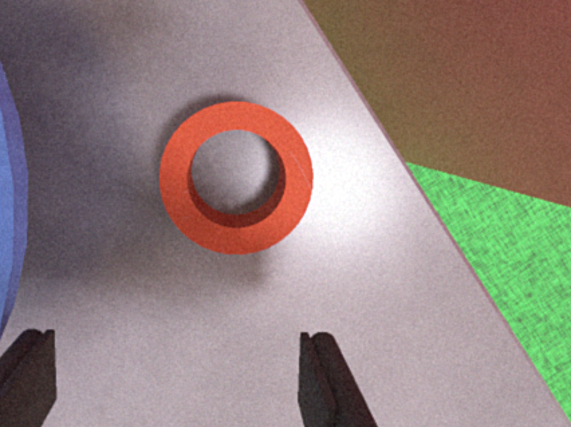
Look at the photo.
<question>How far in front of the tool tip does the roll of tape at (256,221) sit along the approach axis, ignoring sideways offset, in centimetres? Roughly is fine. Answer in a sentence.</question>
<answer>The axial distance from the jaws to the roll of tape at (256,221) is 4 centimetres.</answer>
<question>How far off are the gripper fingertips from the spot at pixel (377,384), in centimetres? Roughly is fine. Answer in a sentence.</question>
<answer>The distance from the fingertips to the spot at pixel (377,384) is 10 centimetres.</answer>
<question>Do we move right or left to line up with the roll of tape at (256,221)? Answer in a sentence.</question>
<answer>To reach the roll of tape at (256,221), the hand has to go right.</answer>
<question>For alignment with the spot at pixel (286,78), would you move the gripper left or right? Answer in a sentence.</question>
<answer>To line up with the spot at pixel (286,78), the gripper must shift right.</answer>
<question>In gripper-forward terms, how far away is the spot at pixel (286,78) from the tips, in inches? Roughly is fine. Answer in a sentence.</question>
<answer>In the gripper's forward direction, the gap from the tips to the spot at pixel (286,78) measures 2 inches.</answer>
